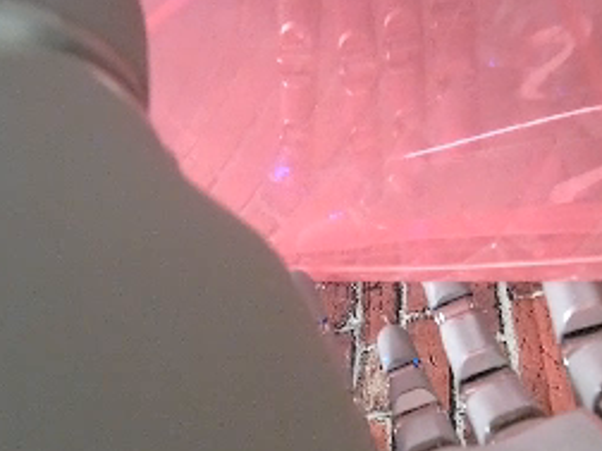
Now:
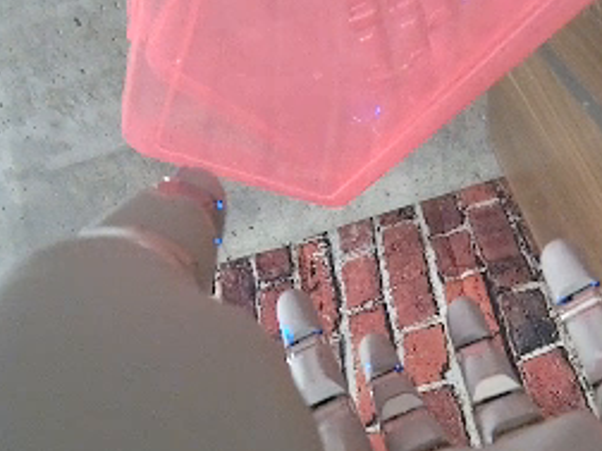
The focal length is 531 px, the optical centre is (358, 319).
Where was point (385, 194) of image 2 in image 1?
hidden
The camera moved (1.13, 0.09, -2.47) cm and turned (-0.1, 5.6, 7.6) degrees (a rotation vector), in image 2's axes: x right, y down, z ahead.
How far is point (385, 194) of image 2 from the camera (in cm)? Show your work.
Same point in image 1: hidden, so can't triangulate
Depth by eye ≈ 88.3 cm
